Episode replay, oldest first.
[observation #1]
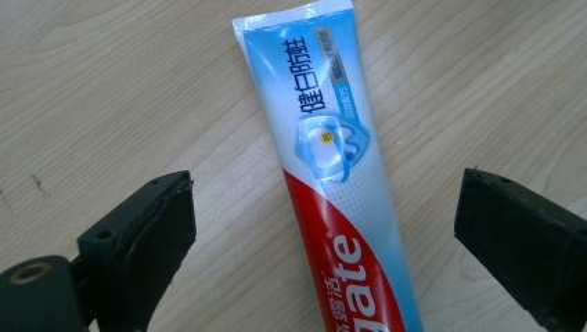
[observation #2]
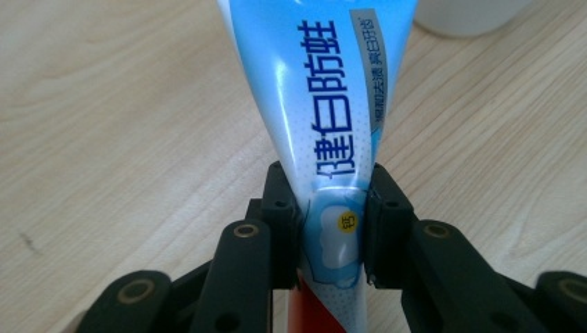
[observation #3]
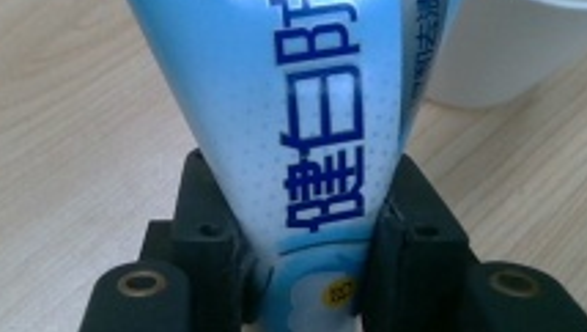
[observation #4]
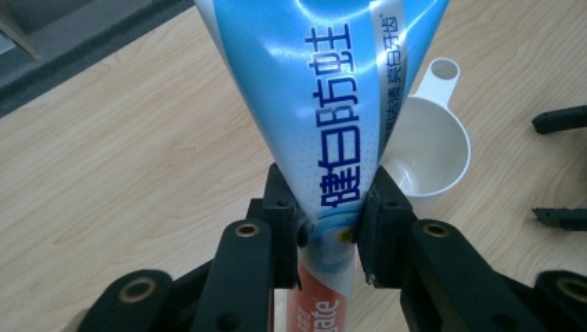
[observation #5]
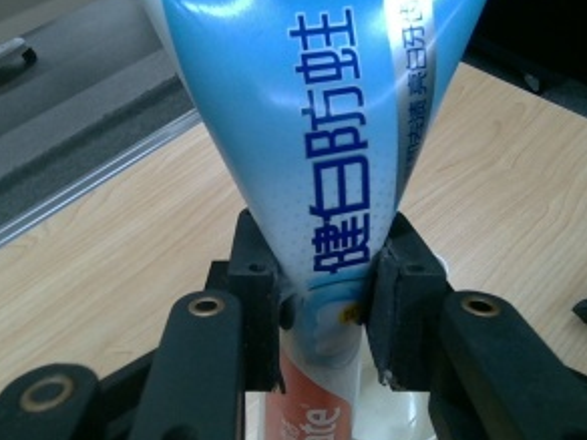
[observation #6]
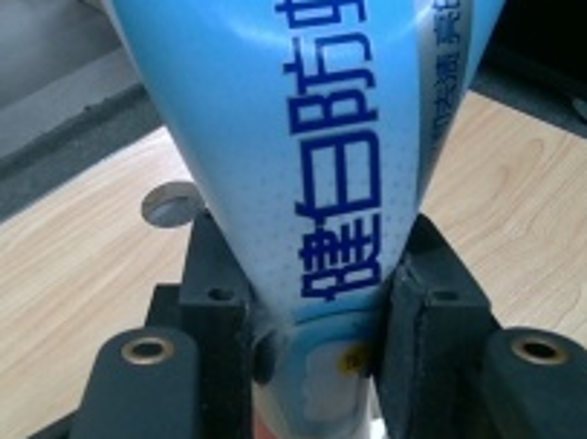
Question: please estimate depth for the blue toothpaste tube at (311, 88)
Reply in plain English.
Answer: It's 2.8 inches away.

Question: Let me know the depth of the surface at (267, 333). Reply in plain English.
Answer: The camera is 3.4 inches from the surface at (267, 333).

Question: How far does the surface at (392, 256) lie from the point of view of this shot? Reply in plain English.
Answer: It's 3.3 inches away.

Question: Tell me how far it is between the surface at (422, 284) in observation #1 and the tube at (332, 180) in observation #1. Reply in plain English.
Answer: Around 2.7 inches, point to point.

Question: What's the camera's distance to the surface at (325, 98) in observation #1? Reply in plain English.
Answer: Close to 5.0 inches.

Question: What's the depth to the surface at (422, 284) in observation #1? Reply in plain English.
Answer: Close to 5.4 inches.

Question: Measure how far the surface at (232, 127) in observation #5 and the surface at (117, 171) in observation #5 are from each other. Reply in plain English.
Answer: Roughly 54.9 inches.

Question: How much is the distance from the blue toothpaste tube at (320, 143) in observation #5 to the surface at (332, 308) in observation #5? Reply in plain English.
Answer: Just about 1.4 inches.

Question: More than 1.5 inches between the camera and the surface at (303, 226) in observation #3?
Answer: Yep

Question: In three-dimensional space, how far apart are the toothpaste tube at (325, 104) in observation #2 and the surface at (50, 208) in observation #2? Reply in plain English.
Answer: Straight line: 6.5 inches.

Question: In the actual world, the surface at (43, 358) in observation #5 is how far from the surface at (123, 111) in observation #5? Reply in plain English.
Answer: They're about 52.8 inches apart.

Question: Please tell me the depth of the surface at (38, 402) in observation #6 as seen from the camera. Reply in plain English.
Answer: I'd estimate 14.0 inches.

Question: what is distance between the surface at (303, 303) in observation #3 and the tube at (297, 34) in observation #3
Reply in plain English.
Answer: roughly 1.6 inches

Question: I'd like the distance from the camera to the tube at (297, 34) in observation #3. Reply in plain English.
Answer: Close to 2.8 inches.

